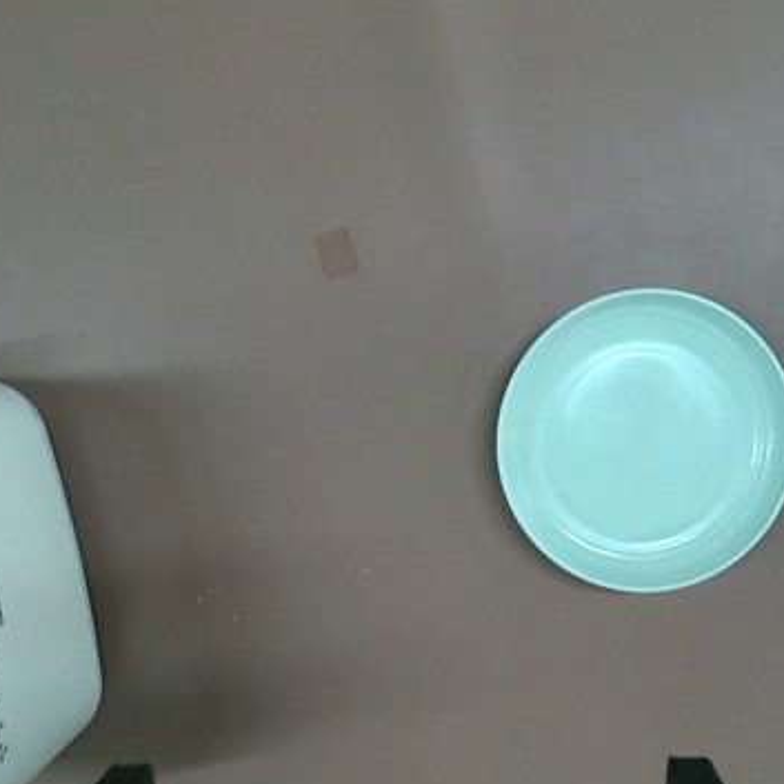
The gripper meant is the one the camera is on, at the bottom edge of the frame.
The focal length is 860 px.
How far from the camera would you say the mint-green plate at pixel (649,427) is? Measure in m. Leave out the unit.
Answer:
0.583
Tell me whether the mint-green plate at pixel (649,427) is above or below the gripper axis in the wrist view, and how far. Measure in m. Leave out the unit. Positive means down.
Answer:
-0.043
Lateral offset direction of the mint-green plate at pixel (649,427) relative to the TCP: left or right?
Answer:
right
